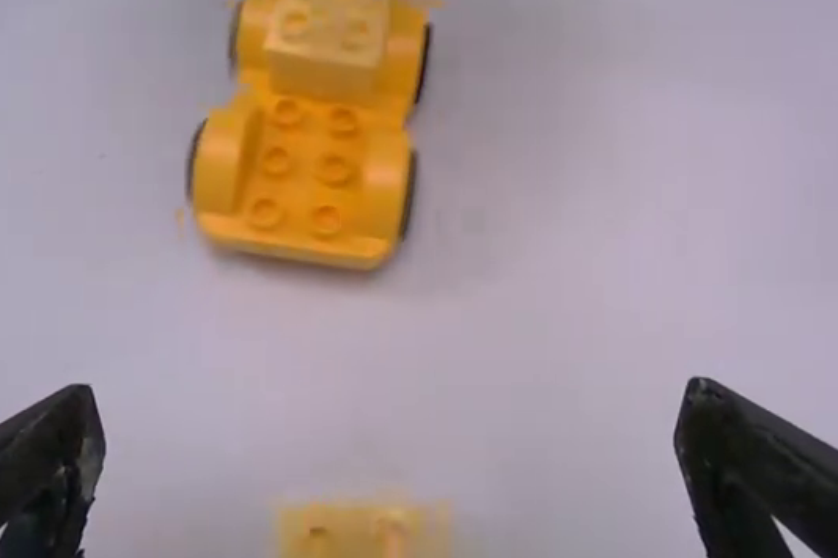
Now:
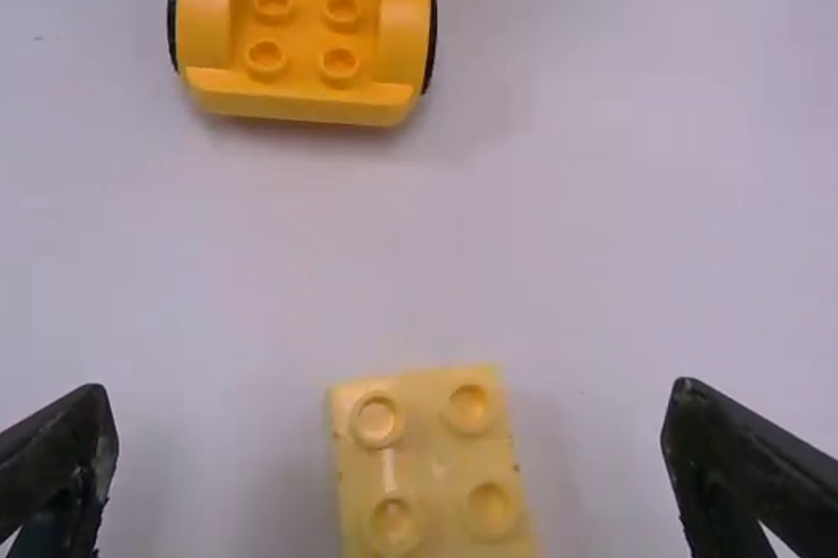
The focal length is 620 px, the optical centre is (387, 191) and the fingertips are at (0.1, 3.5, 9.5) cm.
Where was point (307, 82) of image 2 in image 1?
[298, 234]
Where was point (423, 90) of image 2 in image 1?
[402, 239]
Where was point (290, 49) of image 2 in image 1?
[285, 203]
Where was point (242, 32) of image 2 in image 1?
[248, 184]
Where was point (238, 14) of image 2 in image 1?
[245, 169]
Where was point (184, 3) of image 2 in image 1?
[202, 157]
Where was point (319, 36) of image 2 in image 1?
[312, 192]
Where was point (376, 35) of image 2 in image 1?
[360, 194]
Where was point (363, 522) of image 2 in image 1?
out of view
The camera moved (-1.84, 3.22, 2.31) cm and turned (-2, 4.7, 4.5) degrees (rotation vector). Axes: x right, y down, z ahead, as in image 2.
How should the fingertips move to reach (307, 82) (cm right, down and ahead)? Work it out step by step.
Same point in image 1: (298, 234)
Lens distortion: small
With the camera's turn undone = (298, 234) rotated by (2, -4.7, -4.5) degrees = (249, 222)
Parallax in y = 222 − 82 = 140 px
Pixels from centre = 222 − 191 = 31 px
Depth = (focal length × move down − pixels from centre × move ahead) / parallax = (620 × 3.22 − 31 × 2.31) / 140 = (1996.4 − 71.61) / 140 = 1924.79 / 140 = 13.7 cm
Right of the camera = (x − centre x) × depth / focal length = (307 − 387) × 13.7 / 620 = -1.8 cm
Down from the camera = (y − centre y) × depth / focal length = (82 − 191) × 13.7 / 620 = -2.4 cm
Offset = (right, down, depth) − fingertips = (-1.8, -2.4, 13.7) − (0.1, 3.5, 9.5) = (-1.9, -5.9, 4.2) cm
Between the fingers? no
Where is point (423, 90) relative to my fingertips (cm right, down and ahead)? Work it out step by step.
Same point in image 1: (402, 239)
Lens distortion: small
With the camera's turn undone = (402, 239) rotated by (2, -4.7, -4.5) degrees = (354, 218)
Parallax in y = 218 − 90 = 128 px
Pixels from centre = 218 − 191 = 27 px
Depth = (focal length × move down − pixels from centre × move ahead) / parallax = (620 × 3.22 − 27 × 2.31) / 128 = (1996.4 − 62.37) / 128 = 1934.03 / 128 = 15.1 cm
Right of the camera = (x − centre x) × depth / focal length = (423 − 387) × 15.1 / 620 = 0.9 cm
Down from the camera = (y − centre y) × depth / focal length = (90 − 191) × 15.1 / 620 = -2.5 cm
Offset = (right, down, depth) − fingertips = (0.9, -2.5, 15.1) − (0.1, 3.5, 9.5) = (0.8, -6.0, 5.6) cm
Between the fingers? no
